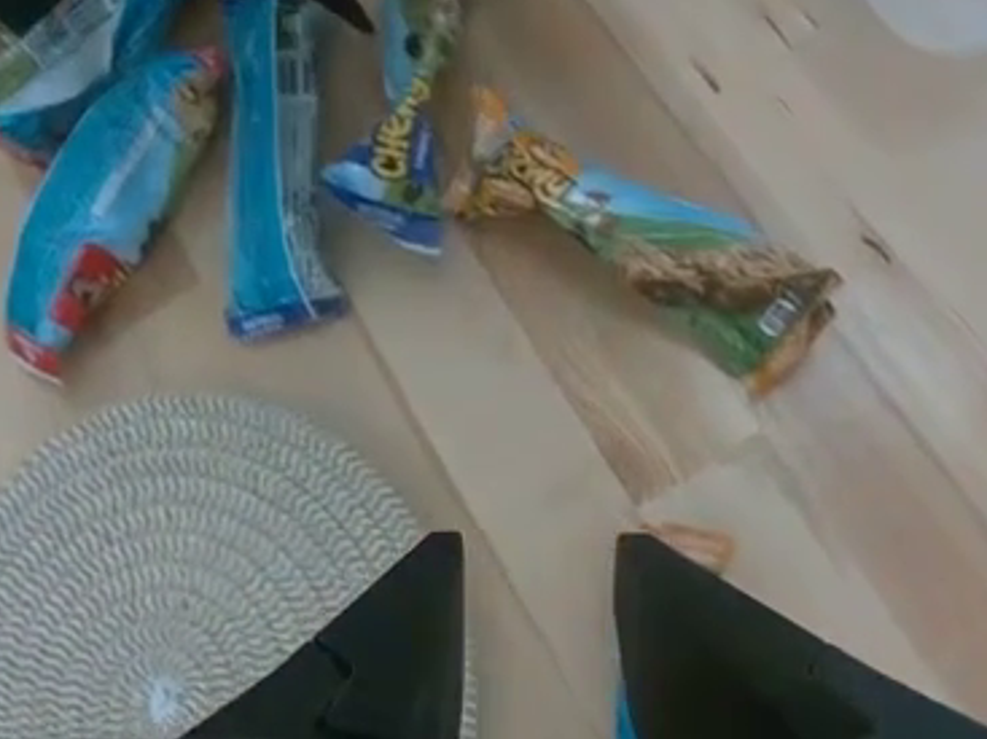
> What distance along the pointing axis separates the jaws from the white woven disc at <157, 597> (centimetres)?
About 15.0 cm.
> How far do the fingertips need to slide left or right to match up with the white woven disc at <157, 597> (centimetres)?
10.9 cm to the left.
> Looking at the wrist camera feed, what's the up/down separation between the white woven disc at <157, 597> and the gripper's pointing line (centimetres)?
10.0 cm down.
